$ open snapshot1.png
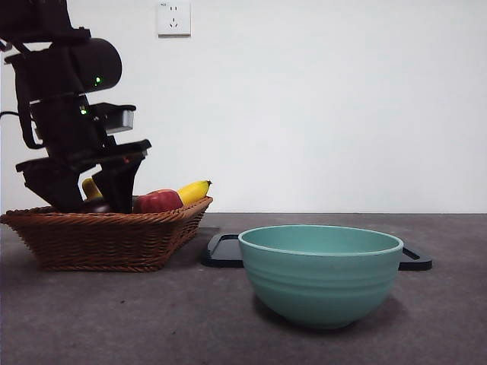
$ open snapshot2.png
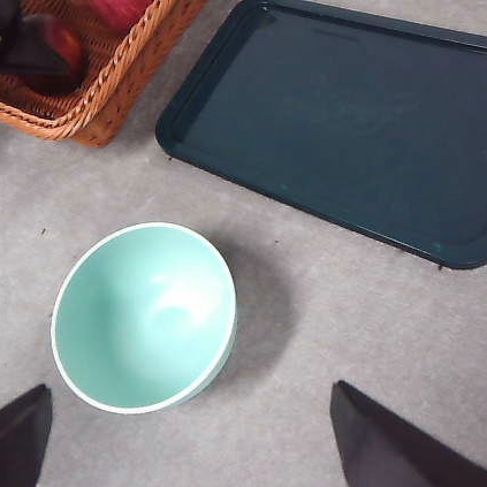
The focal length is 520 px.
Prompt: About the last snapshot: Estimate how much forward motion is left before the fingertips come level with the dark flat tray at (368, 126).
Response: 27.3 cm

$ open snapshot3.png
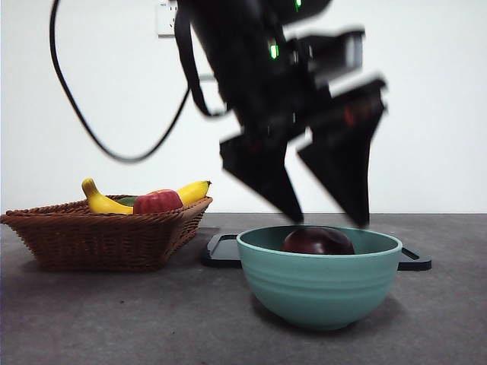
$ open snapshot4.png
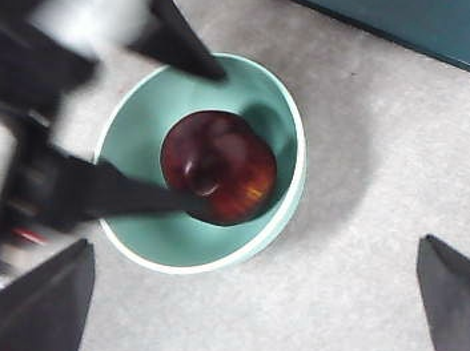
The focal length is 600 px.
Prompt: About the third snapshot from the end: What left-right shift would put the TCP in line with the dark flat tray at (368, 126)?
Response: Right by 12.3 cm

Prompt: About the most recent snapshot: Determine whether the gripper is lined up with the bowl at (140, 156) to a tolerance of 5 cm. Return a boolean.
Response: False

